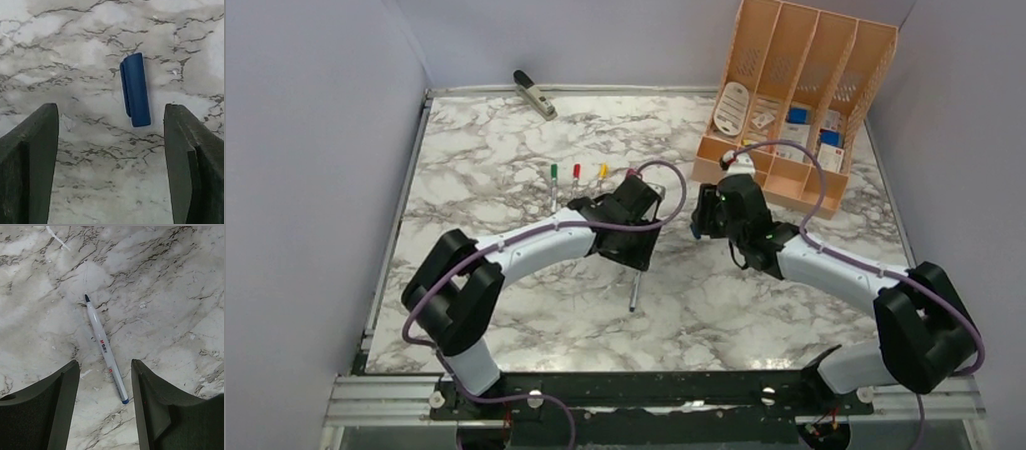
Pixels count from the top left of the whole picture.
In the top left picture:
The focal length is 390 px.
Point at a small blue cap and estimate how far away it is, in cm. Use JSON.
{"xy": [135, 90], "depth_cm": 22.2}
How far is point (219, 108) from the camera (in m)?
0.22
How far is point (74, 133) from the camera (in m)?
0.24
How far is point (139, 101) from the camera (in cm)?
22.2
